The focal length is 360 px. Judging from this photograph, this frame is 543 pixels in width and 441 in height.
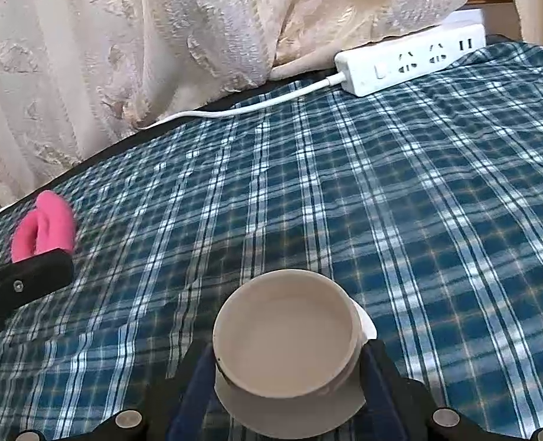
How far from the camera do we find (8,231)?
0.455 metres

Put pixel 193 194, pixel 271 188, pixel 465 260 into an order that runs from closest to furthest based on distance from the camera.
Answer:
pixel 465 260, pixel 271 188, pixel 193 194

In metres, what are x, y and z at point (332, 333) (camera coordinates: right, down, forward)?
(0.020, 0.036, 0.112)

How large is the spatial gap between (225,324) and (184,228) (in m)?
0.155

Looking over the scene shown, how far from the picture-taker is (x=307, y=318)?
0.392 feet

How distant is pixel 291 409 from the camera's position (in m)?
0.101

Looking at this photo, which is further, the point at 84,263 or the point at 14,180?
the point at 14,180

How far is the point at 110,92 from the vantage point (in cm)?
44.3

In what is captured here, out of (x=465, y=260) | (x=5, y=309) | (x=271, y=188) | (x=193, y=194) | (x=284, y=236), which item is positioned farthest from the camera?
(x=193, y=194)

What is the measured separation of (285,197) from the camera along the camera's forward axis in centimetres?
24.9

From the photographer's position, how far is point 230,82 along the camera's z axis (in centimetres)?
42.1

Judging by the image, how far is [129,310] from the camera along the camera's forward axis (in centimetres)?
21.3

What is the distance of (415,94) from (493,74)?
0.095m

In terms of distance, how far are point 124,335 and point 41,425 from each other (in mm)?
83

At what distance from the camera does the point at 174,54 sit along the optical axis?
391mm

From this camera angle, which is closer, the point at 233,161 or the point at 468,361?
the point at 468,361

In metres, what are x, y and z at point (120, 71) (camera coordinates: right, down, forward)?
(-0.200, -0.201, 0.426)

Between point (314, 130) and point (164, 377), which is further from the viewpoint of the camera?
point (314, 130)

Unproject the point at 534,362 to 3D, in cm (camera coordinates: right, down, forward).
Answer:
(10.2, 5.3, 10.6)

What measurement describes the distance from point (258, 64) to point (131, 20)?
176 mm

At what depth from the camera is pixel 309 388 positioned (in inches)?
3.84

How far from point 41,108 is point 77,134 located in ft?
0.246
